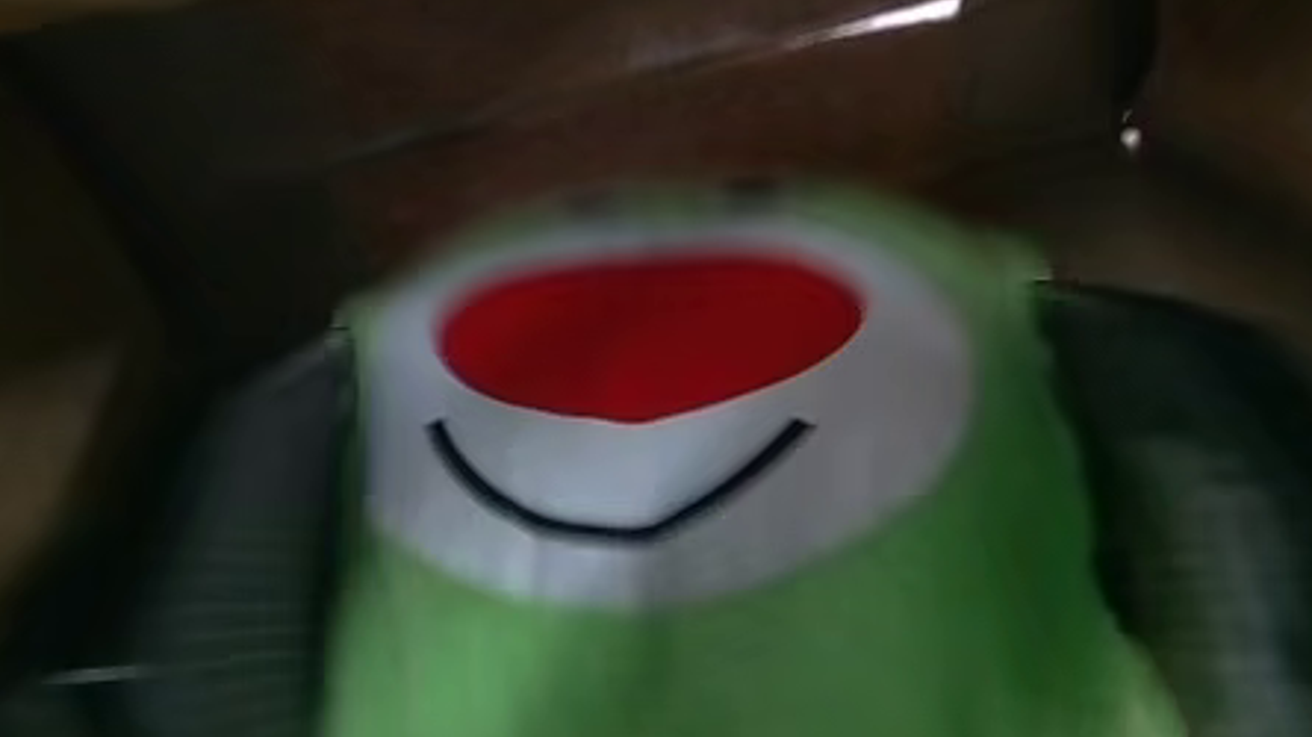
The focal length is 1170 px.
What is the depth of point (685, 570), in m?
0.089
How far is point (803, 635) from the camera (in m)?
0.086
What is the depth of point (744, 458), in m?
0.094
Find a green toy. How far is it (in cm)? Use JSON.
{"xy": [720, 585], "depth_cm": 8.8}
